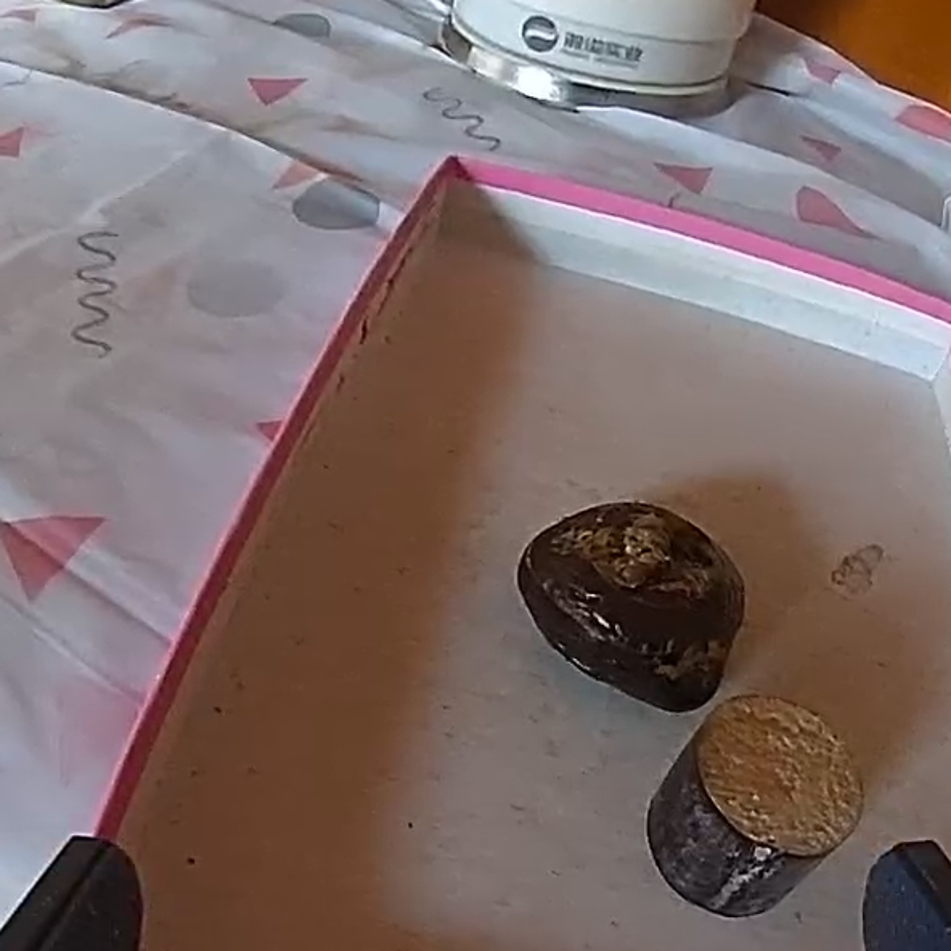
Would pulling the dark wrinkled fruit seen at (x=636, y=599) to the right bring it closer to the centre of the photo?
no

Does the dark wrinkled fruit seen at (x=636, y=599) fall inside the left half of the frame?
no

